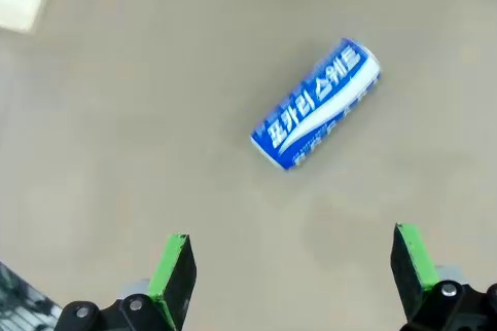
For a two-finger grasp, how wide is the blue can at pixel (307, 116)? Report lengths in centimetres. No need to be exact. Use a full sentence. Width-wise, the blue can at pixel (307, 116) comes in at 5 centimetres.
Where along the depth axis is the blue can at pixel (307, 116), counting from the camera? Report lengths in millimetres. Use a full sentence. Measured from the camera, the blue can at pixel (307, 116) is 325 millimetres away.
